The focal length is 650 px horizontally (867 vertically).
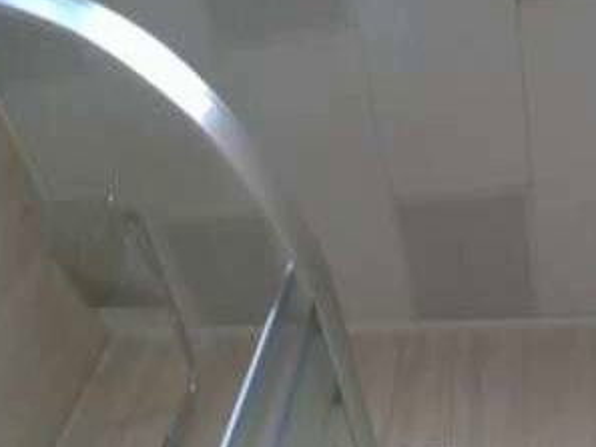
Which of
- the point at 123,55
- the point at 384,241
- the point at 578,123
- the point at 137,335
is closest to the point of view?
the point at 123,55

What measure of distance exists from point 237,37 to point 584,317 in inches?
34.31

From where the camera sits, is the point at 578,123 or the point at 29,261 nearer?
the point at 578,123

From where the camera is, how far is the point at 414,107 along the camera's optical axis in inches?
51.18

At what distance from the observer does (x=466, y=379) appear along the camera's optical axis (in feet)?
4.615

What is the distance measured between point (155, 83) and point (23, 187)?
2.740 feet

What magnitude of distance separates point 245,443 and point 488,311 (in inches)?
30.00

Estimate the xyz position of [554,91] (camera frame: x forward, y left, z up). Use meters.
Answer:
(1.188, -0.481, 0.188)

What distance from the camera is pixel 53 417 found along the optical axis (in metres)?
1.683

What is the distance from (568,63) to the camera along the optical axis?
3.797 ft

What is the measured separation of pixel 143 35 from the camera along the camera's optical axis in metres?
0.961

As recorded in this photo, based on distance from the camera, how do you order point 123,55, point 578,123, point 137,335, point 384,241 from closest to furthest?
point 123,55
point 578,123
point 384,241
point 137,335

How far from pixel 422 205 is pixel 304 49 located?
345 mm

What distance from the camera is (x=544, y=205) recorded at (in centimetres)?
129.8

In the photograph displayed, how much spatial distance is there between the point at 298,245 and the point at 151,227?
644 mm

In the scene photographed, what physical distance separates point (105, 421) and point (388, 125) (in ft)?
2.981

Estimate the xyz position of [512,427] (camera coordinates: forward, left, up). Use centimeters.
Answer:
(128.7, -44.5, -31.8)

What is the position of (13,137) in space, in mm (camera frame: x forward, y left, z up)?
(1642, 646, 143)

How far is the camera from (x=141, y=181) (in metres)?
1.581

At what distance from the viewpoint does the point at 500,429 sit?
4.241 ft

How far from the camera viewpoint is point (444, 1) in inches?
46.84

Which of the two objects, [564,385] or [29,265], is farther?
[29,265]
